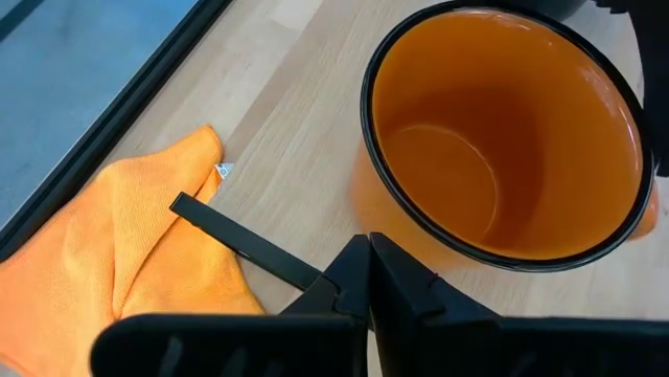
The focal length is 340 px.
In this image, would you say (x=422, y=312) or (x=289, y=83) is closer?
(x=422, y=312)

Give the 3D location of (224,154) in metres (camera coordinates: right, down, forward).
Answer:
(-0.124, -0.041, 0.369)

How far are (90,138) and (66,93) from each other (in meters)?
1.00

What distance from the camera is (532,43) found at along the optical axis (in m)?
0.16

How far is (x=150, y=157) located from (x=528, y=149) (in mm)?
346

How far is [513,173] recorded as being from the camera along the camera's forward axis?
0.20 metres

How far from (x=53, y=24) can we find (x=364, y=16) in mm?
1403

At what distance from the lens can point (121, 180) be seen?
1.067 ft

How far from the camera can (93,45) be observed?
44.96 inches

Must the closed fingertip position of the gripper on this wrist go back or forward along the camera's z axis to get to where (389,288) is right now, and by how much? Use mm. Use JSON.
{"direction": "back", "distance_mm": 32}

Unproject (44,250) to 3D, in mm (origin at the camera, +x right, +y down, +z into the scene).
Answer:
(-275, 55, 313)

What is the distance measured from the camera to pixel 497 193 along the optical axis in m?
0.21

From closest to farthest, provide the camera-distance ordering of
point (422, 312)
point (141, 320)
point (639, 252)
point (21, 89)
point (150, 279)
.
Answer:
point (141, 320), point (422, 312), point (150, 279), point (639, 252), point (21, 89)

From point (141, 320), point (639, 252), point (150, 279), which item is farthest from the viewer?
point (639, 252)

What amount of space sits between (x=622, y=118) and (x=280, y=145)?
0.18 m

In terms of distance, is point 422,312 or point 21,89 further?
point 21,89

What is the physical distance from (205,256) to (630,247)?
0.46 m

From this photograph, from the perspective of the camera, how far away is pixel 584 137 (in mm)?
160

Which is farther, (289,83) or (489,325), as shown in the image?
(289,83)

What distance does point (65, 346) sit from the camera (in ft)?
0.94

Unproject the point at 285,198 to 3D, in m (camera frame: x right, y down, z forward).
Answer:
(-0.032, 0.004, 0.209)

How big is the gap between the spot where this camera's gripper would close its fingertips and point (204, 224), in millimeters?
96

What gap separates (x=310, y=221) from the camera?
206mm

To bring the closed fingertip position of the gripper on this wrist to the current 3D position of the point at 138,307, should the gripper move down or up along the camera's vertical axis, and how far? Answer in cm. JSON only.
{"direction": "down", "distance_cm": 8.0}

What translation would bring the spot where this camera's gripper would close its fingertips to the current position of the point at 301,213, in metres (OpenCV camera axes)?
(-0.032, -0.006, 0.098)

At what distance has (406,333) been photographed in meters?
0.07

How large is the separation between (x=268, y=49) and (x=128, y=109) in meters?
0.17
